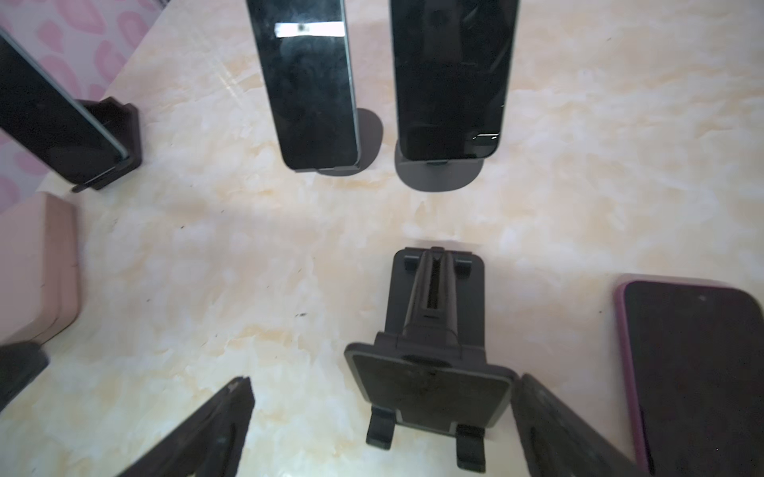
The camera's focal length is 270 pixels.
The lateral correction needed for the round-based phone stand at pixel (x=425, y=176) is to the right.
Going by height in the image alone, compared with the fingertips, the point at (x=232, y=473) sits lower.
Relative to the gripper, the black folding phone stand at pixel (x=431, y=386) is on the right.
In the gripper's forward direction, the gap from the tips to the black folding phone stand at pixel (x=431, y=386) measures 0.014 m.
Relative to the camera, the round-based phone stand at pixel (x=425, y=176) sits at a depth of 0.246 m.
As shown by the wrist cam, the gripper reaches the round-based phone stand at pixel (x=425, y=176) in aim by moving up.
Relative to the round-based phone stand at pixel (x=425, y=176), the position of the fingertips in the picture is lower.
